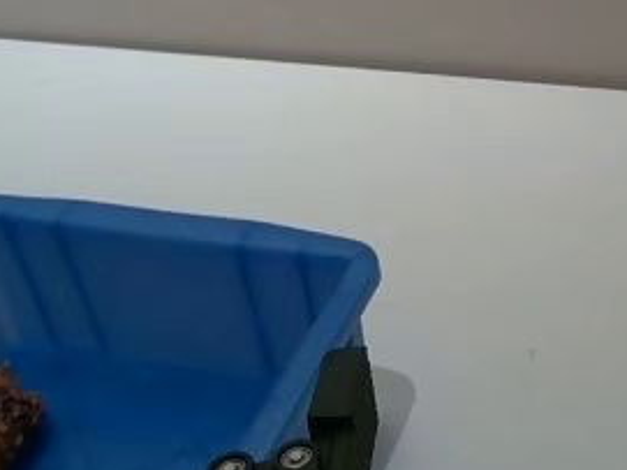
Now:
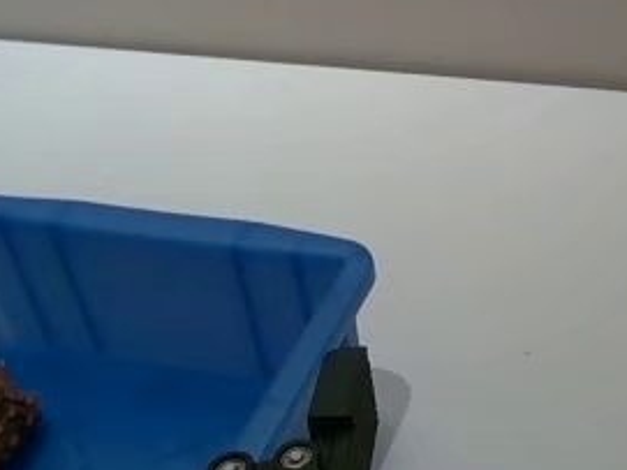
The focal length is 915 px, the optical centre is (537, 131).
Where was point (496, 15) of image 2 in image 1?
[500, 14]
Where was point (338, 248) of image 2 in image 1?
[343, 248]
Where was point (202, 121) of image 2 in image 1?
[206, 120]
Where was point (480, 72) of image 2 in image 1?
[484, 72]
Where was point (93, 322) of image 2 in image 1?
[98, 322]
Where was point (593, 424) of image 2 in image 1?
[598, 425]
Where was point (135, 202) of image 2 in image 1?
[139, 201]
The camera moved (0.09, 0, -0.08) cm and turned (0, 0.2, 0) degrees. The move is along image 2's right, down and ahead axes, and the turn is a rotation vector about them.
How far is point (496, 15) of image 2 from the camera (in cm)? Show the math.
In image 1: (500, 14)
Lens distortion: small
Without the rotation = (500, 14) rotated by (0, -0.2, 0) degrees = (497, 14)
Parallax in x = 497 − 496 = 1 px, too small to triangulate
Depth ≈ 55.3 cm
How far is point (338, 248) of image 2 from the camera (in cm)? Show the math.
In image 1: (343, 248)
Lens distortion: small
Without the rotation = (343, 248) rotated by (0, -0.2, 0) degrees = (340, 248)
Parallax in x = 340 − 338 = 2 px, too small to triangulate
Depth ≈ 32.0 cm
